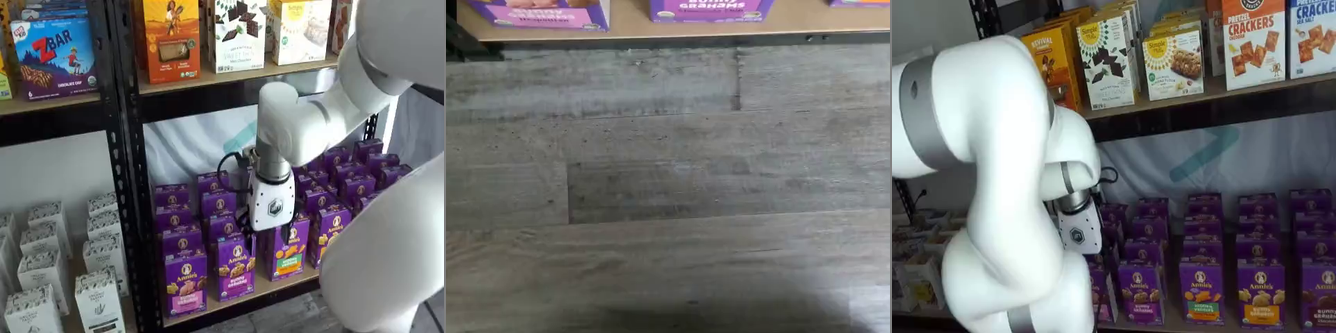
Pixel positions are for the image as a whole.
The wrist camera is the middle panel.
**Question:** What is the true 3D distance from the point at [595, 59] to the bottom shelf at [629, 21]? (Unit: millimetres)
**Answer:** 92 mm

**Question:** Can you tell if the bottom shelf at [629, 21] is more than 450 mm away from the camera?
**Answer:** yes

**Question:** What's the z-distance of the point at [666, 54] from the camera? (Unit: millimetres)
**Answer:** 647 mm

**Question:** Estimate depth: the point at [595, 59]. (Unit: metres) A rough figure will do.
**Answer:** 0.65 m

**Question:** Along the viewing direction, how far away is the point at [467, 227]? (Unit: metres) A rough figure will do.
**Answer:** 0.63 m

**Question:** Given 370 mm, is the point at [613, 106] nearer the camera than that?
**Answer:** no

